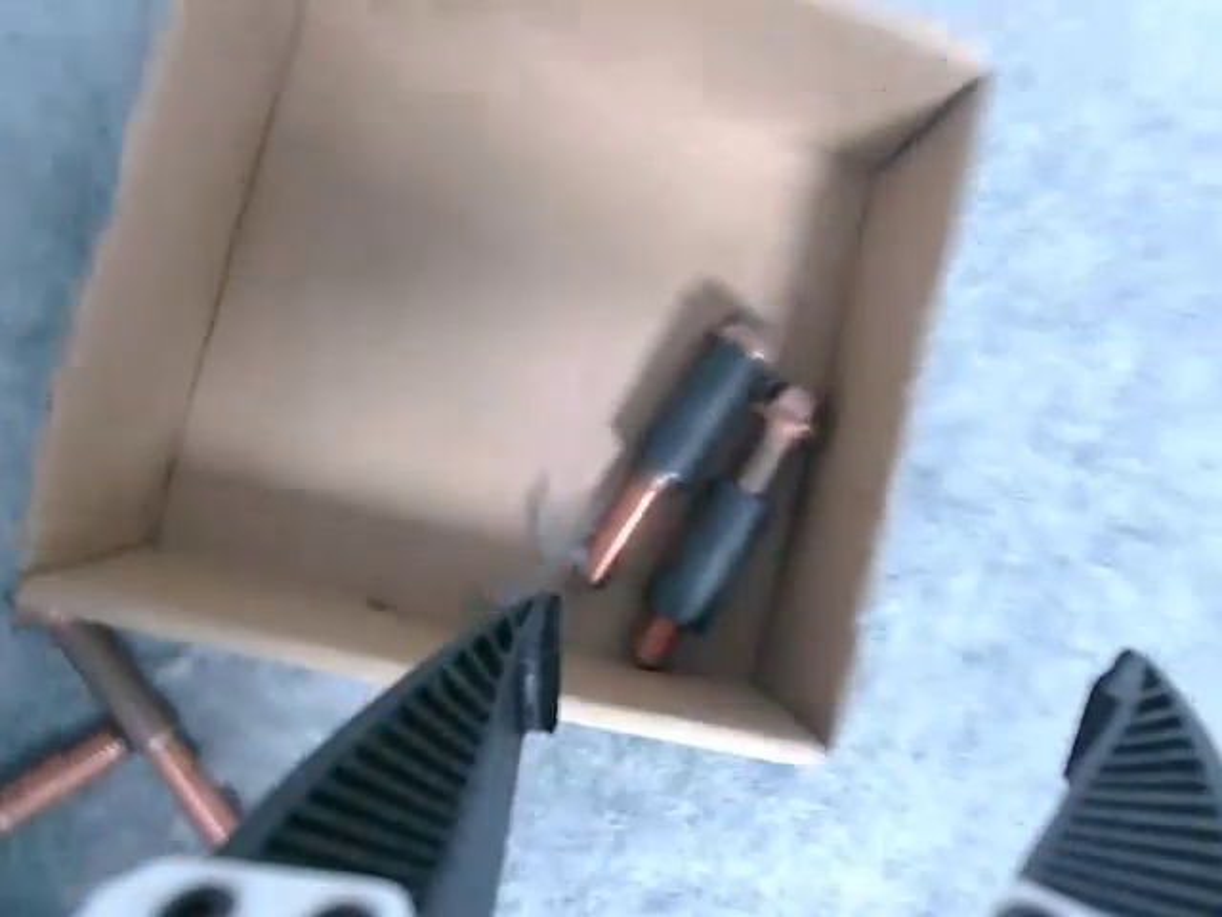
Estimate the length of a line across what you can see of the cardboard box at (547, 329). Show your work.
Physical size ≈ 16.3 cm
Endpoints: (103, 237), (903, 404)
Size in pixels = sqrt((903 - 103)^2 + (404 - 237)^2) = 817 px
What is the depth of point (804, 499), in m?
0.219
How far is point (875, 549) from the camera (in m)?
0.185
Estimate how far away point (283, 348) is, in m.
0.216
